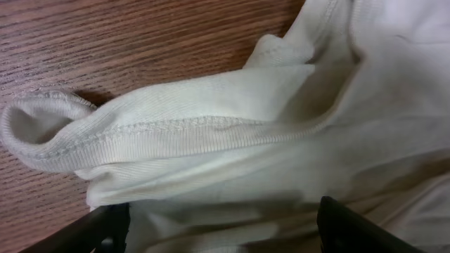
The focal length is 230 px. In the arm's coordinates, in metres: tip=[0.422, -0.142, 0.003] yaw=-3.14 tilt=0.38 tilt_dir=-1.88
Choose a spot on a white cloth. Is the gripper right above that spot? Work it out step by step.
White cloth: at (226, 147)
Spot straight below the gripper: (220, 198)
Gap right in the picture ~ 0.001 m
Gap up in the picture ~ 0.025 m
Picture right, in the arm's axes = (cos(yaw), sin(yaw)) = (cos(-3.14), sin(-3.14)) = (-1.000, -0.002)
Picture up, in the arm's axes = (-sin(yaw), cos(yaw)) = (0.002, -1.000)
Move = gap right * picture right + gap up * picture up = 0.001 * (-1.000, -0.002) + 0.025 * (0.002, -1.000) = (-0.001, -0.025) m
Goal = tip + move = (0.422, -0.142) + (-0.001, -0.025) = (0.421, -0.167) m
Length of the move = sqrt((-0.001)**2 + (-0.025)**2) = 0.025 m
Lined up (within 0.02 m)? 0.025 >= 0.02, so no
